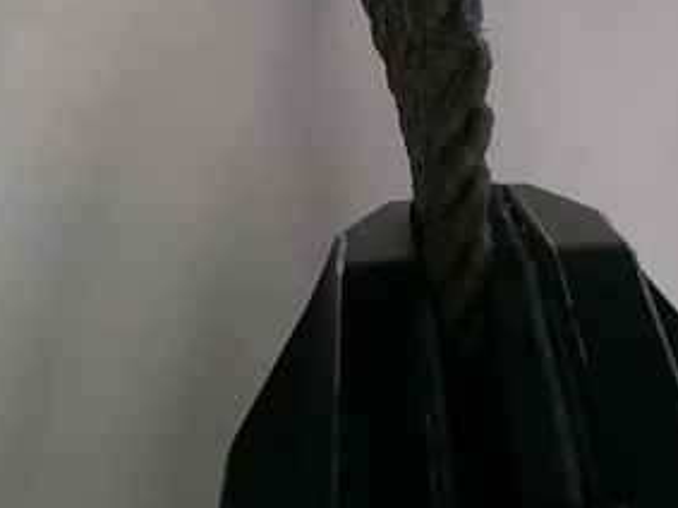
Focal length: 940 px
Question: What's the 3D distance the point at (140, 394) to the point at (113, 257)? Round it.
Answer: I'd say 3 cm.

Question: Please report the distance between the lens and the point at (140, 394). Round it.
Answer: 18 cm, roughly.

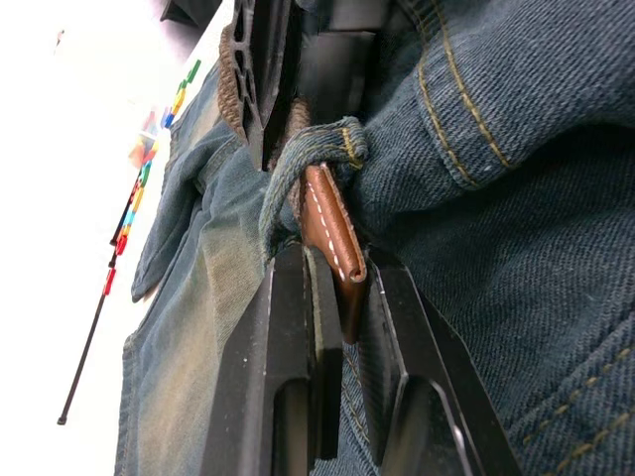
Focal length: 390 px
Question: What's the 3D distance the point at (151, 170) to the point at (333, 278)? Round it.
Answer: I'd say 73 cm.

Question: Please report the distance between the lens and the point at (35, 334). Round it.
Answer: 54 cm, roughly.

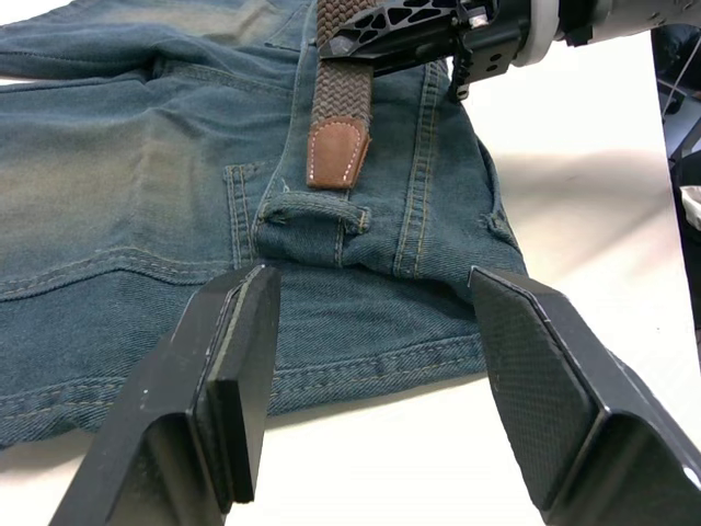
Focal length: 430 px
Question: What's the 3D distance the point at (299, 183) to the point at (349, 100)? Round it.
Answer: I'd say 5 cm.

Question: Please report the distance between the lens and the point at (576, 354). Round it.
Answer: 6 cm, roughly.

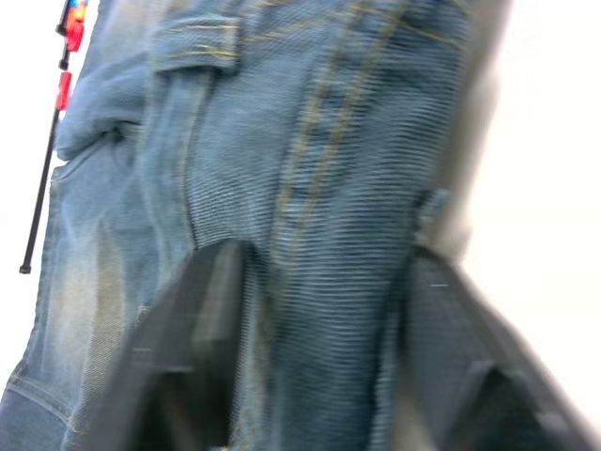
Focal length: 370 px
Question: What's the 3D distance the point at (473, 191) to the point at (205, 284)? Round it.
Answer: I'd say 7 cm.

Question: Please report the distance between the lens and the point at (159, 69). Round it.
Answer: 13 cm, roughly.

